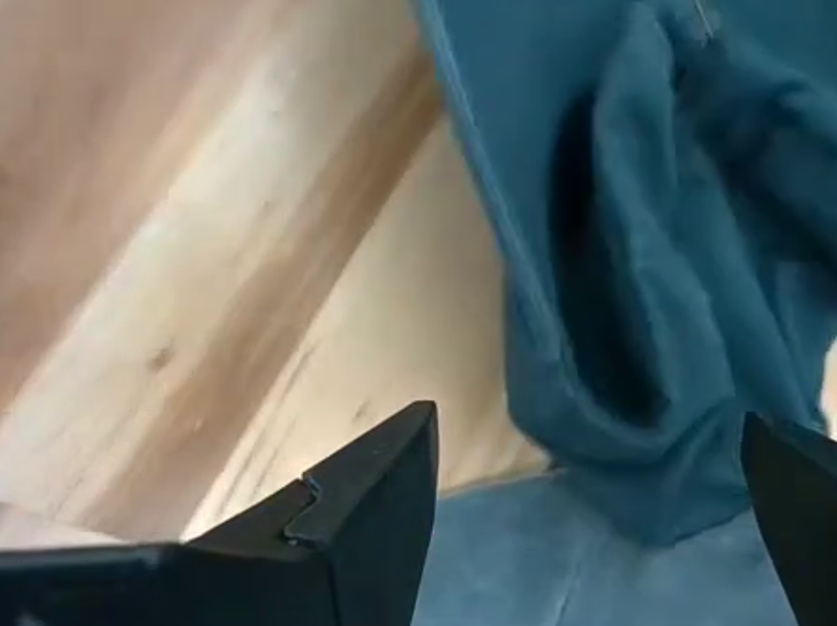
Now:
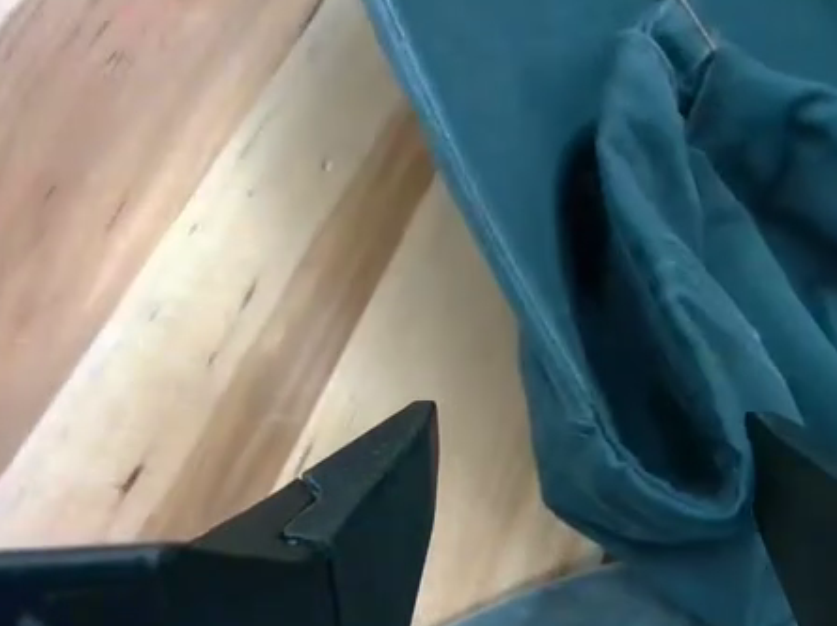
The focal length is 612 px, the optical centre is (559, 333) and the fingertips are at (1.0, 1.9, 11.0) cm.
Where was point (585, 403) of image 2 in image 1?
[554, 344]
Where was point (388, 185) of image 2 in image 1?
[396, 123]
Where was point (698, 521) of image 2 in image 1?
[631, 449]
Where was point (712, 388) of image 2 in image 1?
[658, 349]
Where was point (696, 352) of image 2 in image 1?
[651, 318]
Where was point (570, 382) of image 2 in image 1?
[545, 327]
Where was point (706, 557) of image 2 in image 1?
[632, 475]
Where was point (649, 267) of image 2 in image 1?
[624, 239]
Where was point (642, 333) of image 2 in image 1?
[608, 288]
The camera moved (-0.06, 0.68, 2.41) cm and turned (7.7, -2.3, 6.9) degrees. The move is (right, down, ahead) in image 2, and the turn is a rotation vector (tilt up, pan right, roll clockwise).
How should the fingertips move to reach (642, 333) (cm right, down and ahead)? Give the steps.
In image 1: (608, 288)
Lens distortion: small
Without the rotation = (608, 288) rotated by (-7.7, 2.3, -6.9) degrees = (632, 363)
Parallax in y = 363 - 333 = 30 px
Pixels from centre = 363 - 333 = 30 px
Depth = (focal length * move down - pixels from centre * move ahead) / parallax = (612 * 0.68 - 30 * 2.41) / 30 = (416.16 - 72.3) / 30 = 343.86 / 30 = 11.5 cm
Right of the camera = (x - centre x) * depth / focal length = (642 - 559) * 11.5 / 612 = 1.6 cm
Down from the camera = (y - centre y) * depth / focal length = (333 - 333) * 11.5 / 612 = 0.0 cm
Offset = (right, down, depth) - fingertips = (1.6, 0.0, 11.5) - (1.0, 1.9, 11.0) = (0.6, -1.9, 0.5) cm
Between the fingers? maybe
